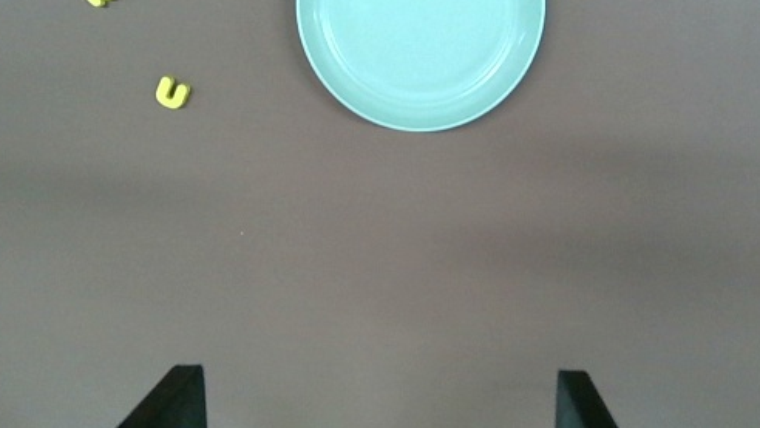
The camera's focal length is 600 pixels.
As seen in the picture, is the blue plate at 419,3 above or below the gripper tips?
above
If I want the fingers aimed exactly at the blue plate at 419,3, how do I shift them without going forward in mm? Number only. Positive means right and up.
[9, 153]
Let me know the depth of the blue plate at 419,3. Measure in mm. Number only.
495
